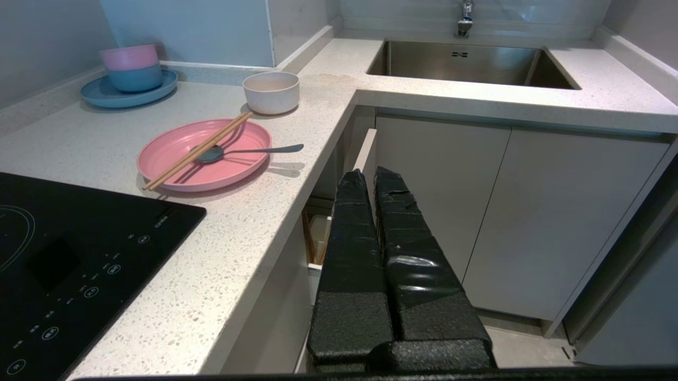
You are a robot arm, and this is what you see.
Query: Is the white bowl near (271, 92) in excess of 1000 millimetres from the lens? Yes or no?
Result: No.
Query: For the log: distance between the white bowl near (271, 92) and the point at (86, 314)?
Result: Estimated: 453 millimetres.
Query: is the point at (521, 30) behind the counter near (222, 264) depth-wise
Yes or no?
Result: Yes.
Query: Find the depth of the point at (464, 155).
Result: Around 850 millimetres.
Query: How far is the point at (651, 346) from where the picture was taken?
Result: About 979 millimetres.
Query: Need the camera-distance difference: the point at (437, 210) minus the point at (86, 314).
Result: Depth difference is 655 millimetres.
Query: From this vantage point, how far off is the point at (237, 149)?
Result: It's 561 millimetres away.
